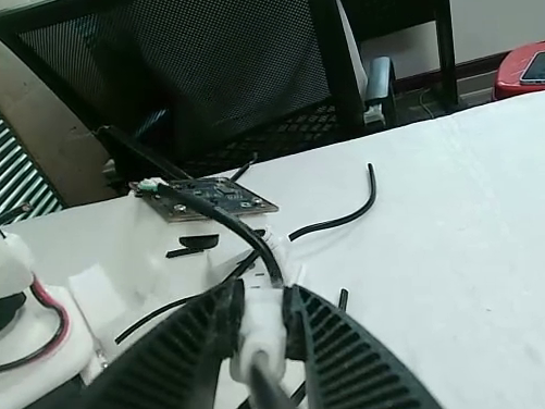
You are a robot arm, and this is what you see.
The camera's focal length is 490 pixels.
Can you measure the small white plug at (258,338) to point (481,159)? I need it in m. about 0.299 m
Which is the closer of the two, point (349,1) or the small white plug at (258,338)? the small white plug at (258,338)
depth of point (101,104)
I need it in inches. about 28.0 in
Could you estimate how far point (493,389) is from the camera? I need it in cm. about 22.0 cm
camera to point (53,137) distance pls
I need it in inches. about 39.0 in
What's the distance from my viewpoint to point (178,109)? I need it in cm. about 71.3 cm
